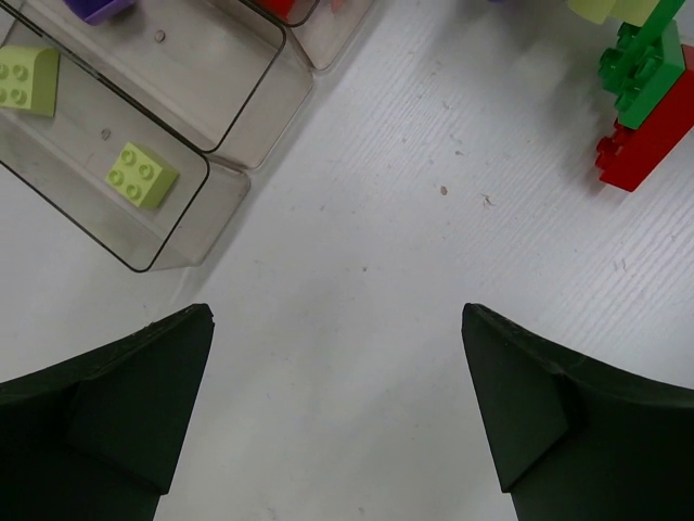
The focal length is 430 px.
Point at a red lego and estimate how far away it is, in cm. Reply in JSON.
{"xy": [630, 154], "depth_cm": 21.6}
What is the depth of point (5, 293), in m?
0.325
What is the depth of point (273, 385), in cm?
29.2
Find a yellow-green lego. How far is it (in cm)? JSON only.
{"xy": [141, 176], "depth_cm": 27.4}
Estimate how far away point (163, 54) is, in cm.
29.2
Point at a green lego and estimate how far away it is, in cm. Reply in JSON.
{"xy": [662, 65], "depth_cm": 18.8}
